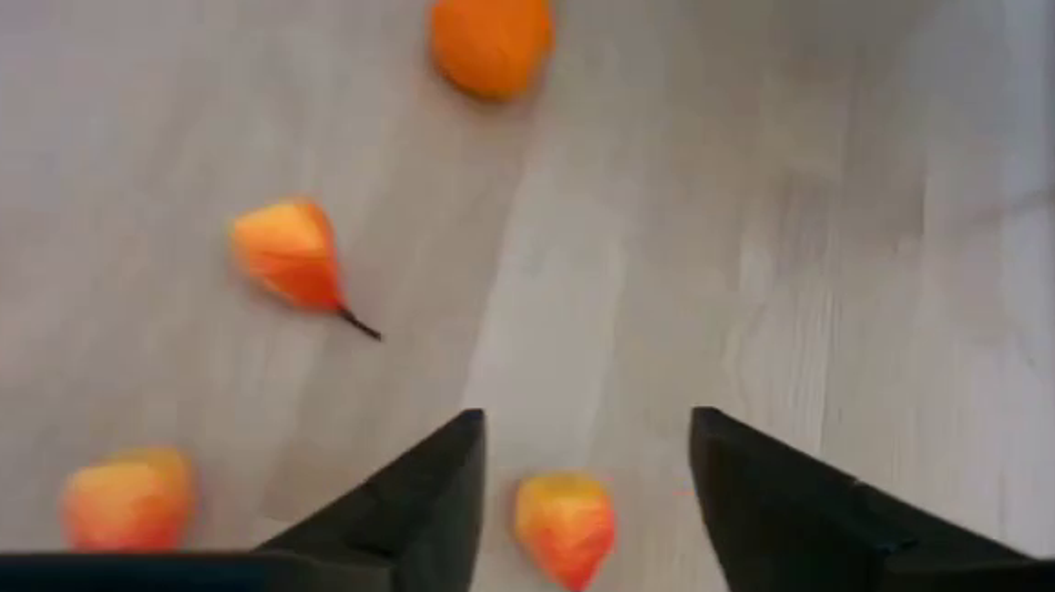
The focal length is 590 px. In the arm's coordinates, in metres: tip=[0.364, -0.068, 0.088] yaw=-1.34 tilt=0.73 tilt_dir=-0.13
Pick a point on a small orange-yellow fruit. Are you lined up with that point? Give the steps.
Small orange-yellow fruit: pixel (492, 35)
Where the gripper would land if it went straight down: (479, 468)
Offset right in the picture: about -0.009 m, ignoring height (the point only appears right of the landing spot because of the viewpoint)
Offset up in the picture: about 0.139 m
Picture right, in the arm's axes = (cos(yaw), sin(yaw)) = (cos(-1.34), sin(-1.34)) = (0.229, -0.973)
Picture up, in the arm's axes = (-sin(yaw), cos(yaw)) = (0.973, 0.229)
Move = offset right * picture right + offset up * picture up = -0.009 * (0.229, -0.973) + 0.139 * (0.973, 0.229) = (0.133, 0.041) m
New position = tip + move = (0.364, -0.068) + (0.133, 0.041) = (0.497, -0.027) m
Distance to move = sqrt(0.133^2 + 0.041^2) = 0.139 m
Lined up (within 0.02 m)? 0.139 >= 0.02, so no
